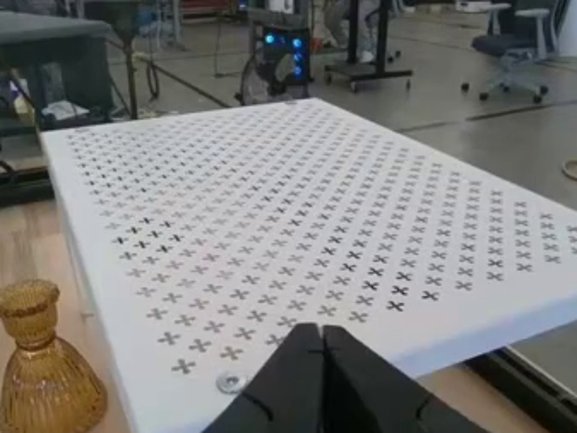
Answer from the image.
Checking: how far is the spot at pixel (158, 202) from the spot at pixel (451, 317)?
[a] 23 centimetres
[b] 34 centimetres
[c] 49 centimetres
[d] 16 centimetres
[d]
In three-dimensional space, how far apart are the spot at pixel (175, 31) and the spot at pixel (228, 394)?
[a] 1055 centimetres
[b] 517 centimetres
[b]
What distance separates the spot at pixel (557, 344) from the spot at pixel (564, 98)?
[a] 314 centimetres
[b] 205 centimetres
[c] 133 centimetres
[a]
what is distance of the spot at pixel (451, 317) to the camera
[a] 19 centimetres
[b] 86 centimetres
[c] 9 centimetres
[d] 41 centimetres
[a]
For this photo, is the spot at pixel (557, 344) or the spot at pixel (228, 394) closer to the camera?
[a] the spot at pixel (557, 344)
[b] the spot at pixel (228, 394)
[b]
